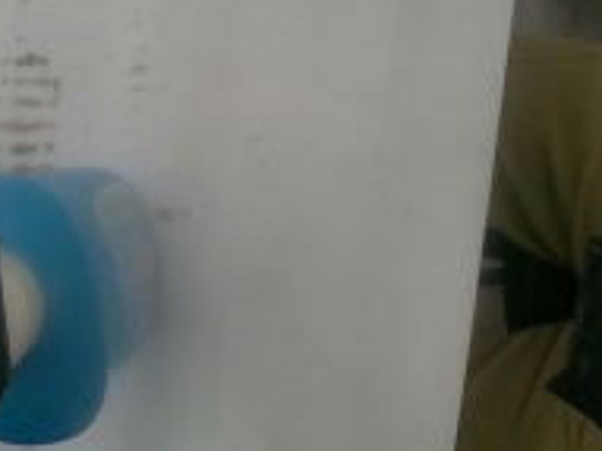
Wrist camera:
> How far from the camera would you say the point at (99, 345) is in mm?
194 mm
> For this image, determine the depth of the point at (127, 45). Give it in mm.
337 mm
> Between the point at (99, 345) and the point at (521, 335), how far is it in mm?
438 mm
